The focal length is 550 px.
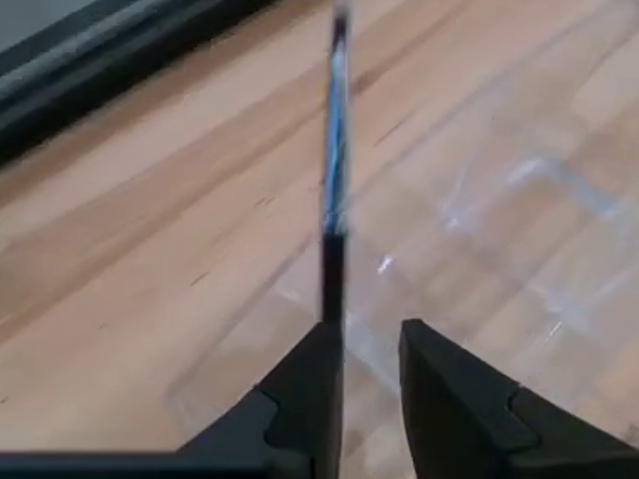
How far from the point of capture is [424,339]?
93 mm

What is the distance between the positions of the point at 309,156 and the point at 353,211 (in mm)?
33

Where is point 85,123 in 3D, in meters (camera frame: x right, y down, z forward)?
(-0.103, -0.051, 0.243)

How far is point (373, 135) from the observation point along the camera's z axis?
243 millimetres

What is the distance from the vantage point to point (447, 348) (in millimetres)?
90

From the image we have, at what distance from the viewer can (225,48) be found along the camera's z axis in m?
0.264

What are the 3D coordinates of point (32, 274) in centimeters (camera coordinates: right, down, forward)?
(-11.1, 1.3, 21.1)

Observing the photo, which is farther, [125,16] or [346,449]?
[125,16]

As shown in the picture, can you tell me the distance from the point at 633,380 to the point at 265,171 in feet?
0.538

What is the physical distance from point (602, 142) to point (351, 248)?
0.126 metres

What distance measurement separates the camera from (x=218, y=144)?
23.9cm

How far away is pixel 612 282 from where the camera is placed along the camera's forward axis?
21.4 cm

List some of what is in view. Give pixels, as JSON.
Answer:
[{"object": "slanting brush", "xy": [331, 289]}]

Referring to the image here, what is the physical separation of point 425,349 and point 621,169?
0.637ft

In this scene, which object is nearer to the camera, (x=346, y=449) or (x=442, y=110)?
(x=346, y=449)

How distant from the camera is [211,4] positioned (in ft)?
0.835

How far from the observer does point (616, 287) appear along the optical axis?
213 mm

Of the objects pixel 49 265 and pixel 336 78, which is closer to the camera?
pixel 49 265
